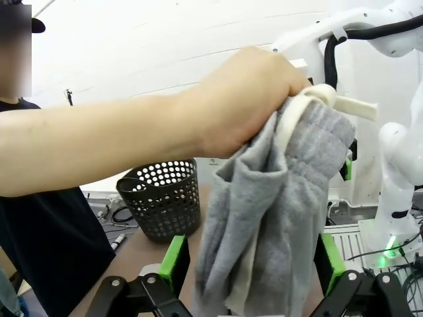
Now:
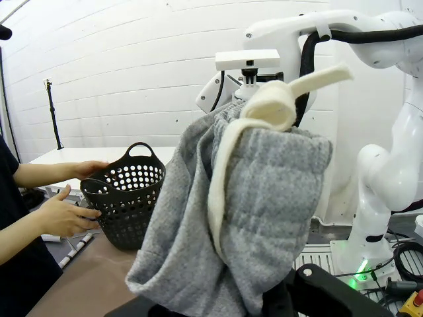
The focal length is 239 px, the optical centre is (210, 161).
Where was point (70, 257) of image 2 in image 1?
hidden
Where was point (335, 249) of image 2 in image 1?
[363, 228]
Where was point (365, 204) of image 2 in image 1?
[388, 181]
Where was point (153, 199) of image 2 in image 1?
[186, 193]
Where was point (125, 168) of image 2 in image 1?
[157, 166]
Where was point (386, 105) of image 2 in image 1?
[403, 83]
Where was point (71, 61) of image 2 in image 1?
[88, 69]
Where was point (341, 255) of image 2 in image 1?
[369, 234]
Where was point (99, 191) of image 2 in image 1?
[134, 189]
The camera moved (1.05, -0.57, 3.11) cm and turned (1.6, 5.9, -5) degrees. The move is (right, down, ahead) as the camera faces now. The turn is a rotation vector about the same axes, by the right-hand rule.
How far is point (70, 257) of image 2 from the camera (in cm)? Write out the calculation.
Match in image 1: hidden, so can't triangulate
Depth ~ 165.8 cm
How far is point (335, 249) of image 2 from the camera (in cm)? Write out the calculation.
Match in image 1: (363, 228)
Lens distortion: too large to triangulate
Depth ~ 72.1 cm
